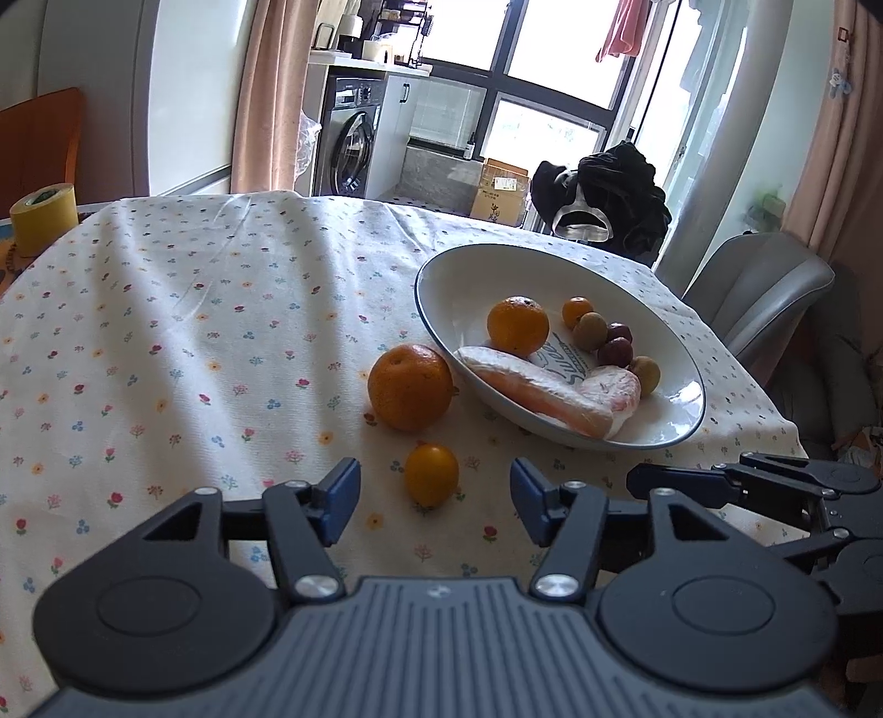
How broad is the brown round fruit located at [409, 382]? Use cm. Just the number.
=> 4.1
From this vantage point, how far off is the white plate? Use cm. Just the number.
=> 28.5
